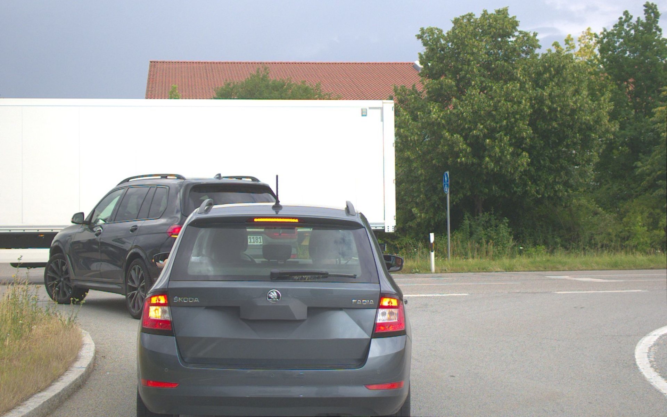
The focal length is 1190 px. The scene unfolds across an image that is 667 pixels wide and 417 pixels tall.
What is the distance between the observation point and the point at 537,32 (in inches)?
1593

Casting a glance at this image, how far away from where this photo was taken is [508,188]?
38586 millimetres

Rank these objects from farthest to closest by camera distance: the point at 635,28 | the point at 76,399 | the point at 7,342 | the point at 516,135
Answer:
the point at 635,28, the point at 516,135, the point at 7,342, the point at 76,399

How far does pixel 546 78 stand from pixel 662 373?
28.7 m

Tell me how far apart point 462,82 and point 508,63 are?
1.98 metres

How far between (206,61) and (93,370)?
58.4 metres

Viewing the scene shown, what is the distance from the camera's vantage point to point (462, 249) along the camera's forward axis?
3841cm

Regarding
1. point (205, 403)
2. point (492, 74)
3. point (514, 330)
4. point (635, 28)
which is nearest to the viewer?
point (205, 403)

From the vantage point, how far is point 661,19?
47.3 m

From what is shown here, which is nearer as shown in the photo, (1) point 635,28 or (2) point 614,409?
(2) point 614,409

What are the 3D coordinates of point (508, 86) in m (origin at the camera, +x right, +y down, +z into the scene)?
(5.78, -3.82, 38.86)

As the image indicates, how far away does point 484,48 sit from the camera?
3862 cm

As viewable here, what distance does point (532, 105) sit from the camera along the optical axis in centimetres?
3727

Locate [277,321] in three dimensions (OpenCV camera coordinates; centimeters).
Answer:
(-30, 64, 650)

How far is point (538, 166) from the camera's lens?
3895 centimetres

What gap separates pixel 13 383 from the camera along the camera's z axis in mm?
8284

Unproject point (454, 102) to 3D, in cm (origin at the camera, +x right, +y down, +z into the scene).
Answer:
(419, -345, 4052)

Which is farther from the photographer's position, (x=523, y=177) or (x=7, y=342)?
(x=523, y=177)

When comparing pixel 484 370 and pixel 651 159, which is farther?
pixel 651 159

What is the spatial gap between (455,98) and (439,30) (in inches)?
90.6

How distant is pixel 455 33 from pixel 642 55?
11.6 m

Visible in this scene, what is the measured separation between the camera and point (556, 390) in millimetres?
9604

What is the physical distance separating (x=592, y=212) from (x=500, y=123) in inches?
286
